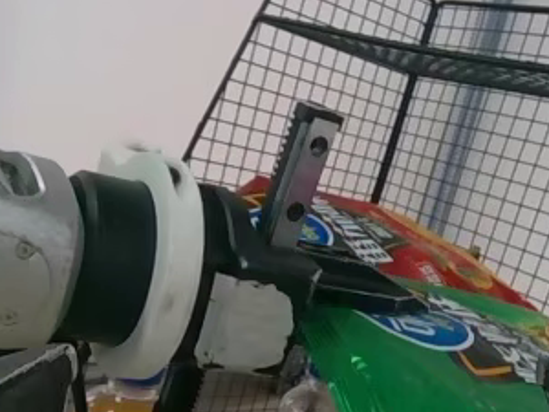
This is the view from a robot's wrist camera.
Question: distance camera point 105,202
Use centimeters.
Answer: 20.4cm

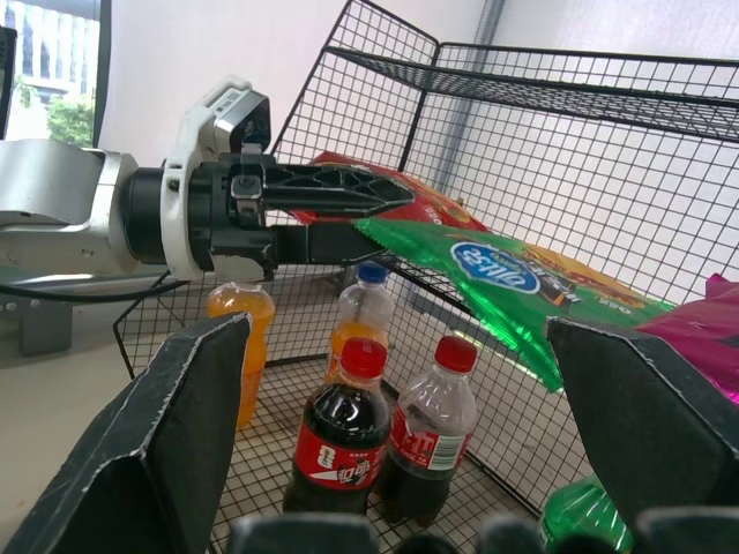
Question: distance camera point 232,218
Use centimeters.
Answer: 20.8cm

